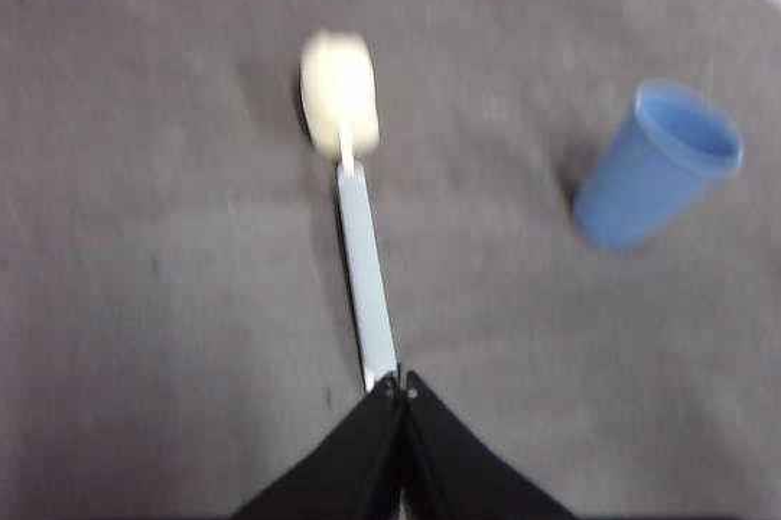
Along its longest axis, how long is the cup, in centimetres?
Somewhere around 12.2 centimetres.
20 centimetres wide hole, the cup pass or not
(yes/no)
yes
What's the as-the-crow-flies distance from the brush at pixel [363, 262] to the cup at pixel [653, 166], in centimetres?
About 20.9 centimetres, straight-line.
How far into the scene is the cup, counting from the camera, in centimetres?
Roughly 44.4 centimetres from the viewpoint.
